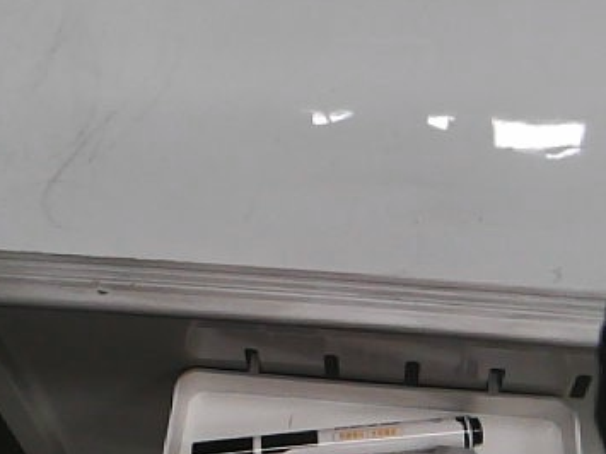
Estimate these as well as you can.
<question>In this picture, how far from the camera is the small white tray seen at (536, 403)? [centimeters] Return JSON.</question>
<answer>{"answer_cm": 42.0}</answer>
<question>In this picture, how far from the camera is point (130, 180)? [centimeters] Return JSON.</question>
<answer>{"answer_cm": 29.8}</answer>
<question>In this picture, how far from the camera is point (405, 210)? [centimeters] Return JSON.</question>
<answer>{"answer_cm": 28.9}</answer>
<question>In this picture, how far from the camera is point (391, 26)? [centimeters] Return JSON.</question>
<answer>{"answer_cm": 27.6}</answer>
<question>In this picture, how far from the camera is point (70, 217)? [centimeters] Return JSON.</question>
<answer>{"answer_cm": 30.4}</answer>
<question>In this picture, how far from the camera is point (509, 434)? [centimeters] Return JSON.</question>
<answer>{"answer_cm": 42.3}</answer>
